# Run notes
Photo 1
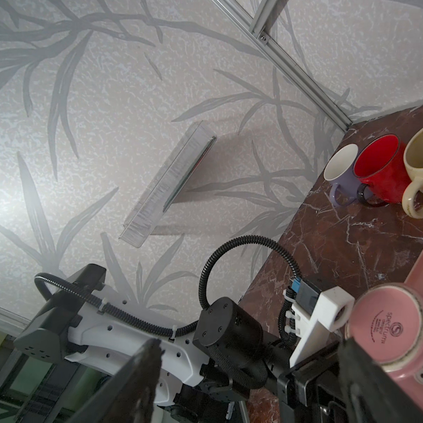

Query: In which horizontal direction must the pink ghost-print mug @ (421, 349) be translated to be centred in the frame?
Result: Left.
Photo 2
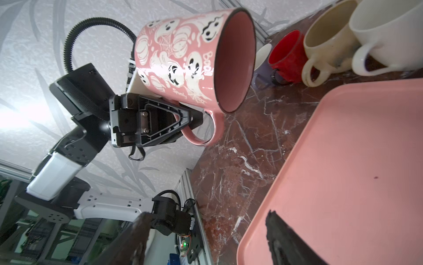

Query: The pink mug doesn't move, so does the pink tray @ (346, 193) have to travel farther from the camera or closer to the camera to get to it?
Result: Closer.
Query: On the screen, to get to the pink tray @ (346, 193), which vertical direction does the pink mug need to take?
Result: Down.
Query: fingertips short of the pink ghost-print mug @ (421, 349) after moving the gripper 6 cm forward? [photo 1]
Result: No.
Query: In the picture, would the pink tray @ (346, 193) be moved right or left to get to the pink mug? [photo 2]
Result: Left.
